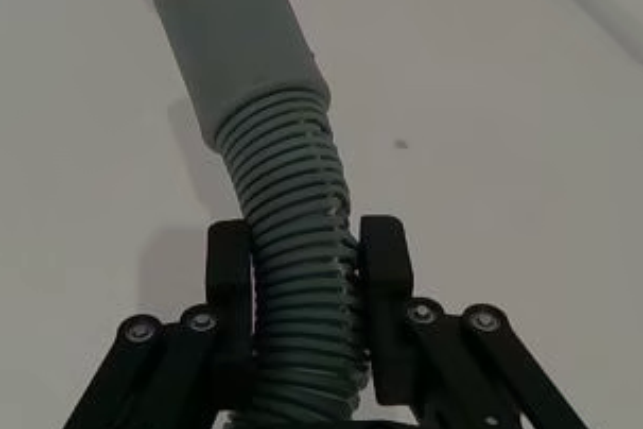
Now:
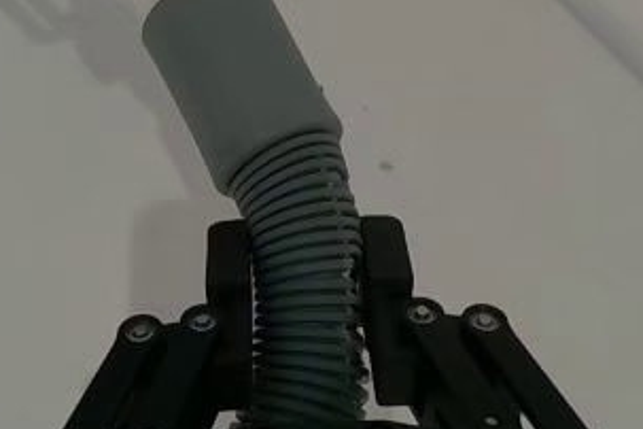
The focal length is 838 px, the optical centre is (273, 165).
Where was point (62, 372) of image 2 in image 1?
[89, 322]
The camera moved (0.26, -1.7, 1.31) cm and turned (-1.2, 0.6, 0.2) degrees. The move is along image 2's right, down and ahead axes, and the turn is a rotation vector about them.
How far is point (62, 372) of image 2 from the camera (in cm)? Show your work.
Match in image 1: (89, 322)
Lens distortion: small
Corrected for the turn = (89, 322) rotated by (1.2, -0.6, -0.2) degrees = (81, 305)
Shift in y = 305 − 372 = -67 px
Pixels from centre = 305 − 165 = 140 px
Depth = (focal length × move down − pixels from centre × move ahead) / shift = (838 × (-1.7) − 140 × 1.31) / (-67) = (-1424.6 − 183.4) / (-67) = -1608 / (-67) = 24.0 cm
